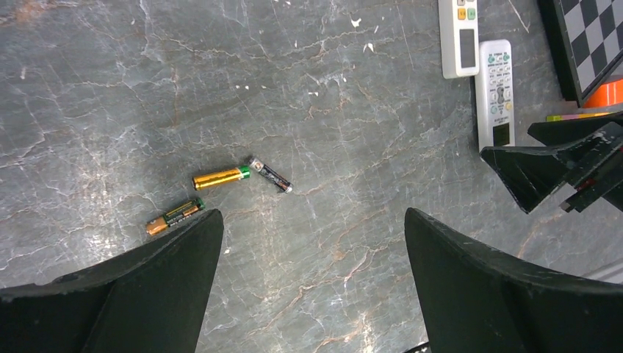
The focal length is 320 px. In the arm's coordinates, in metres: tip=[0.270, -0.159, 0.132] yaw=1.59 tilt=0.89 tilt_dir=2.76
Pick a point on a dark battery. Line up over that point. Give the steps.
Dark battery: at (256, 163)
Where the gripper would land: (248, 188)
Error right in the image ≈ 0.003 m
Error up in the image ≈ 0.021 m
Image right, in the arm's axes = (cos(yaw), sin(yaw)) = (cos(1.59), sin(1.59)) = (-0.019, 1.000)
Image up, in the arm's axes = (-sin(yaw), cos(yaw)) = (-1.000, -0.019)
Move = error right × image right + error up × image up = 0.003 × (-0.019, 1.000) + 0.021 × (-1.000, -0.019) = (-0.021, 0.003) m
New position = tip + move = (0.270, -0.159) + (-0.021, 0.003) = (0.249, -0.156) m
Length of the move = √((-0.021)² + 0.003²) = 0.021 m
Lined up already (within 0.02 m)? 0.021 ≥ 0.02, so no
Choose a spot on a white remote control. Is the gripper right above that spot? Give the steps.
White remote control: at (494, 79)
Where the gripper would land: (248, 188)
Error right in the image ≈ 0.263 m
Error up in the image ≈ 0.107 m
Image right, in the arm's axes = (cos(yaw), sin(yaw)) = (cos(1.59), sin(1.59)) = (-0.019, 1.000)
Image up, in the arm's axes = (-sin(yaw), cos(yaw)) = (-1.000, -0.019)
Move = error right × image right + error up × image up = 0.263 × (-0.019, 1.000) + 0.107 × (-1.000, -0.019) = (-0.112, 0.261) m
New position = tip + move = (0.270, -0.159) + (-0.112, 0.261) = (0.158, 0.102) m
Length of the move = √((-0.112)² + 0.261²) = 0.284 m
Lined up (within 0.02 m)? 0.284 ≥ 0.02, so no
